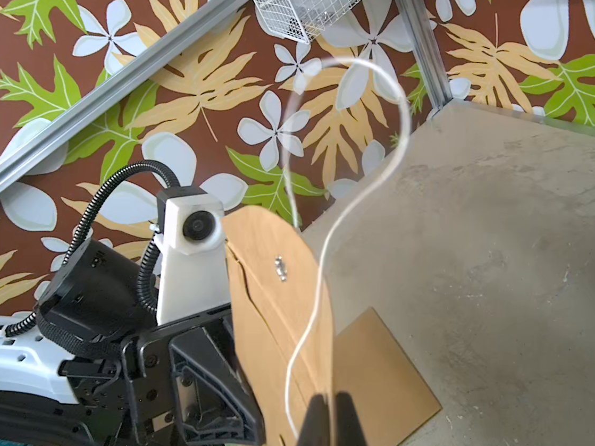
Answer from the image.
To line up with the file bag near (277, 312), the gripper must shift left.
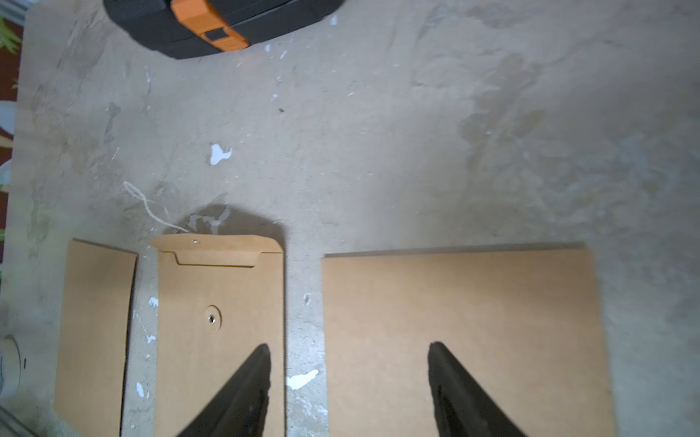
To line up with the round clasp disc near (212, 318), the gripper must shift left.
